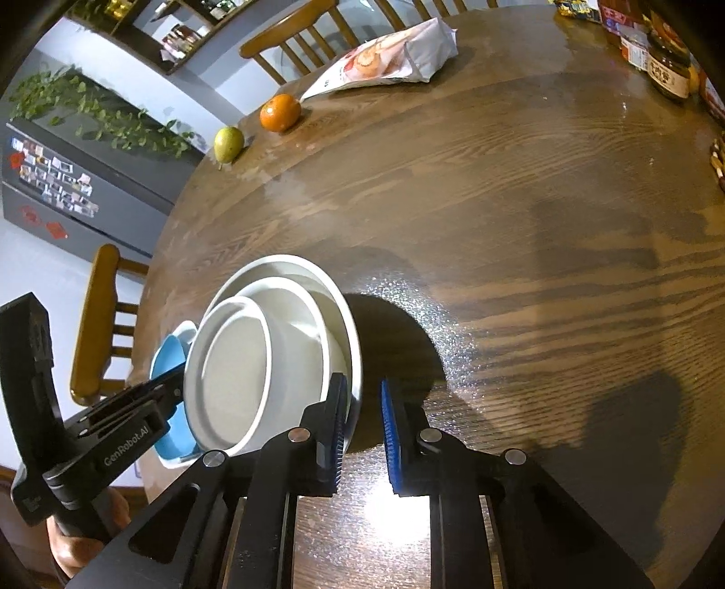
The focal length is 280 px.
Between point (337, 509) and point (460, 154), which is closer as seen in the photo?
point (337, 509)

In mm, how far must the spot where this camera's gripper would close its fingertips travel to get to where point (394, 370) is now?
34

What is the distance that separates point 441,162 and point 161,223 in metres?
1.292

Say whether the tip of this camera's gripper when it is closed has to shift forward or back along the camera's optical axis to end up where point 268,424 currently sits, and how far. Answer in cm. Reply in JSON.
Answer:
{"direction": "back", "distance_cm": 2.2}

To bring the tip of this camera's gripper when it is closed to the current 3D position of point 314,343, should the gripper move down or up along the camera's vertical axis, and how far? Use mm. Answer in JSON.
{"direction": "up", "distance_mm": 20}

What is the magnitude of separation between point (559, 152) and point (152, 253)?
163.5 centimetres

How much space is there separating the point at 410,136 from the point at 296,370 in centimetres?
21.1

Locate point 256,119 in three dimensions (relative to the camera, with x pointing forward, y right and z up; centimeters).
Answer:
(42.5, -20.2, 37.3)

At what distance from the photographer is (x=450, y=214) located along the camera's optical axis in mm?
168

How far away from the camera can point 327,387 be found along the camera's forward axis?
11.3 cm

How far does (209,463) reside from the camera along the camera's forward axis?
2.53 inches

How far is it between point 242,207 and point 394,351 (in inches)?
10.64

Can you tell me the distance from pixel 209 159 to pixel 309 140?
1.237 ft

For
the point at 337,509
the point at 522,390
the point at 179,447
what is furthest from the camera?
the point at 179,447

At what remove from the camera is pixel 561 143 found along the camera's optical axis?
0.136m

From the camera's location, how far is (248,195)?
312mm

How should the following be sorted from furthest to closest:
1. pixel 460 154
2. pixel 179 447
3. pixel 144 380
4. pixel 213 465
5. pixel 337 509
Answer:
pixel 144 380
pixel 179 447
pixel 460 154
pixel 337 509
pixel 213 465

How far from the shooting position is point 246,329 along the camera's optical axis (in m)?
0.157

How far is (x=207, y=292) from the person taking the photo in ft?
0.959

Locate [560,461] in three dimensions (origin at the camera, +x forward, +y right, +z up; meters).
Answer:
(0.097, 0.100, -0.075)

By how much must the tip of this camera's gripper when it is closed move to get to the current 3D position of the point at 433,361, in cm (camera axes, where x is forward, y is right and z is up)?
(1.9, 3.9, 0.9)

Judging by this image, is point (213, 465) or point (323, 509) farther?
point (323, 509)

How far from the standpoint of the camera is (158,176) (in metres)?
0.914

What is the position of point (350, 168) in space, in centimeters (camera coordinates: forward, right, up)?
(23.0, -0.9, 12.9)

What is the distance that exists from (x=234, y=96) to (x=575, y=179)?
150.2 cm

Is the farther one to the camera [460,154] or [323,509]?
[460,154]

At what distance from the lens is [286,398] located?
0.377 ft
